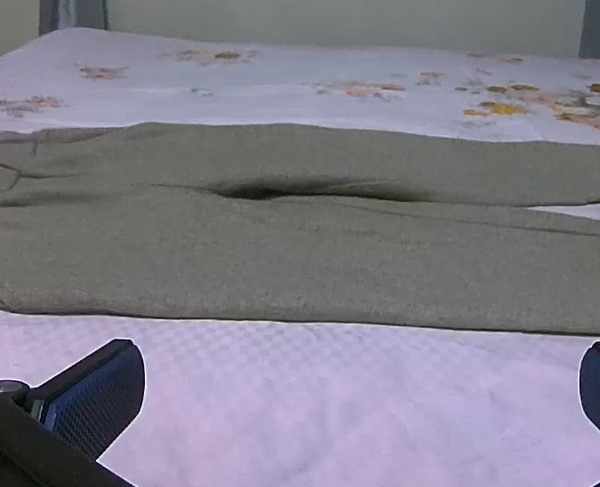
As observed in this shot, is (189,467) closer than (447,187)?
Yes

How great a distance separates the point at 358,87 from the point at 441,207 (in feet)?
1.728

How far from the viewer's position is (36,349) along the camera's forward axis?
40.0 centimetres

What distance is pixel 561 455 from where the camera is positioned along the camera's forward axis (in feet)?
1.053

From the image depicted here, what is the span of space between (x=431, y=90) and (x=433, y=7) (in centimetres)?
106.4

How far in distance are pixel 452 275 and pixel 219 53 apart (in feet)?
3.414

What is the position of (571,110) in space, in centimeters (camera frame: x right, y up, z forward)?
(43.6, 21.2, 99.9)

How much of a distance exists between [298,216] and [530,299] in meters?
0.219

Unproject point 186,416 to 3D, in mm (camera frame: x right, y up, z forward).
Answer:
(-63, -95, 356)

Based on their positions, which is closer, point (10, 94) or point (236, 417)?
point (236, 417)

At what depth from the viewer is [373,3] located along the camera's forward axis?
199.7 centimetres

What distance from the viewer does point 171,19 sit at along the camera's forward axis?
2.019 m

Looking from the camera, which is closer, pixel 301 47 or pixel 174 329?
pixel 174 329

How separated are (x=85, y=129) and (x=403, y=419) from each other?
0.612m

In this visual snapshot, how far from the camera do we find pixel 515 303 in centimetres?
45.4

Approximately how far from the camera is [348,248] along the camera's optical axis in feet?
1.738

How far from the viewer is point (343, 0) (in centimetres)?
199.3

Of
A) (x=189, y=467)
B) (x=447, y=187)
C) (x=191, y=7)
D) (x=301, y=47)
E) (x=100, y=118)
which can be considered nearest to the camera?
(x=189, y=467)

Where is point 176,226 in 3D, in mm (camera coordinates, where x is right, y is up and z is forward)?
(-104, 14, 553)

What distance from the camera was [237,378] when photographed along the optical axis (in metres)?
0.384

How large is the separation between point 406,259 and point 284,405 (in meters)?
0.195

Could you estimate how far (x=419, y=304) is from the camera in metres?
0.455

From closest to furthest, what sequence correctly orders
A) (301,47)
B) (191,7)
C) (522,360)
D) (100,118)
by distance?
(522,360), (100,118), (301,47), (191,7)
